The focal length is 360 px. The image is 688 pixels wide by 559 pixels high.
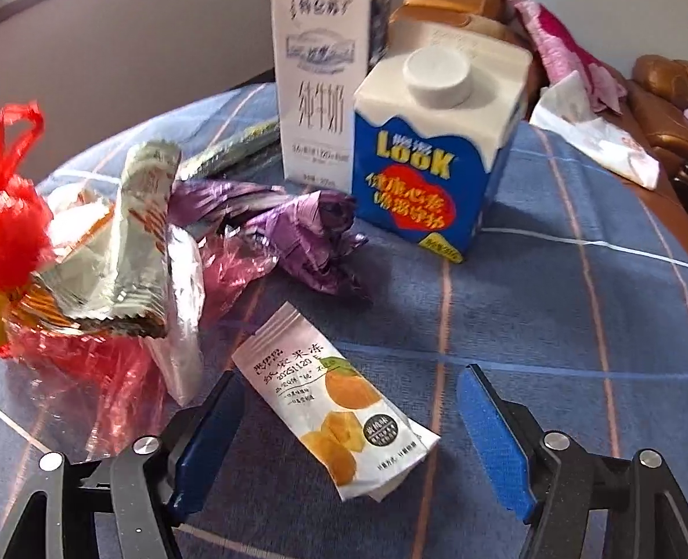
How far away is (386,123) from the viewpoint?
0.513 feet

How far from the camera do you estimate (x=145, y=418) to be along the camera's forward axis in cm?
12.6

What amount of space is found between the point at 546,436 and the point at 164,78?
1657mm

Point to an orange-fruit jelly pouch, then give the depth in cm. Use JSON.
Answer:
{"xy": [335, 411], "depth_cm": 11.9}

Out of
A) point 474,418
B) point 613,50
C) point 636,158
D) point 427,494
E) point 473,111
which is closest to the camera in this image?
point 474,418

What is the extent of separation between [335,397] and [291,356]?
0.086 ft

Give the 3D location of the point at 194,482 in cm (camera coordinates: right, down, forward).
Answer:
(-3.4, 4.6, 6.8)

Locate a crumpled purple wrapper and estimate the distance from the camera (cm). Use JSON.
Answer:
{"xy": [294, 231], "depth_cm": 14.7}

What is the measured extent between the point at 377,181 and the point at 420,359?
3.68 inches

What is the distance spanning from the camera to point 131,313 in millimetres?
80

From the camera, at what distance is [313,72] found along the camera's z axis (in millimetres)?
167

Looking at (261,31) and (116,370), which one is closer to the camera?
(116,370)

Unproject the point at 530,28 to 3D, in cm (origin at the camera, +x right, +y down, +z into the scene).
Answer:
(60.1, -81.3, 83.2)

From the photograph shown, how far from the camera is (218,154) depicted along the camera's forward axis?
222 mm

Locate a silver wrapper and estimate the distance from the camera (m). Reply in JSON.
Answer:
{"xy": [137, 242], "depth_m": 0.102}

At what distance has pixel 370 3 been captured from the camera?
129mm

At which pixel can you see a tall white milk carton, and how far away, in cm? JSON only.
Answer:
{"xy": [320, 80], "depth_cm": 17.0}

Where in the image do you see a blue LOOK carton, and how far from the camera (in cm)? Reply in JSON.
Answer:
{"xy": [433, 155], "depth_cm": 15.5}

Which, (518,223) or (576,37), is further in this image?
(576,37)

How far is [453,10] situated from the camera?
0.807 metres

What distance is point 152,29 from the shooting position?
1.021m

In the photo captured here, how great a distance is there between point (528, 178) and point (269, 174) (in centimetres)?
18.6
